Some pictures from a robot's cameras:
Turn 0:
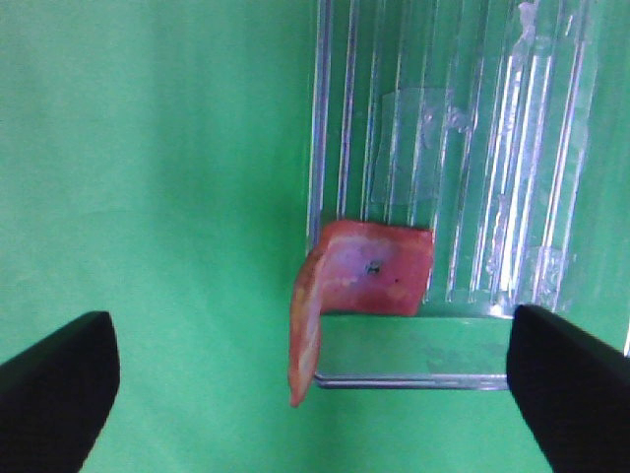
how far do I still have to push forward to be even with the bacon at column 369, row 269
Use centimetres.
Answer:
10.1cm
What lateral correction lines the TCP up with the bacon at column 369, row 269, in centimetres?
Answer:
2.8cm right
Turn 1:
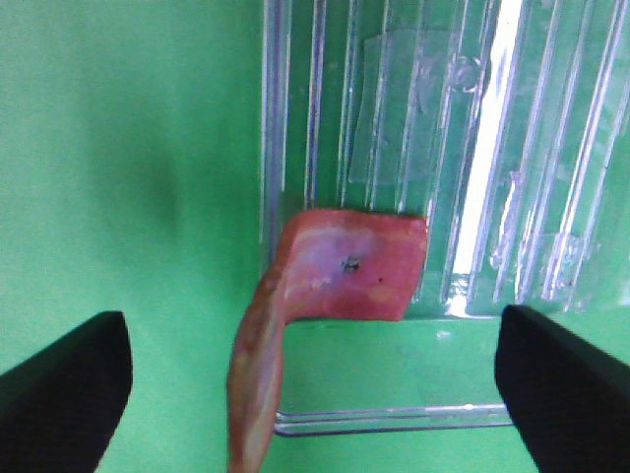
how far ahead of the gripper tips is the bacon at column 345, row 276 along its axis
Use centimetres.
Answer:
5.7cm
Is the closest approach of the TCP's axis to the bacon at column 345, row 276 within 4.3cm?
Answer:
yes
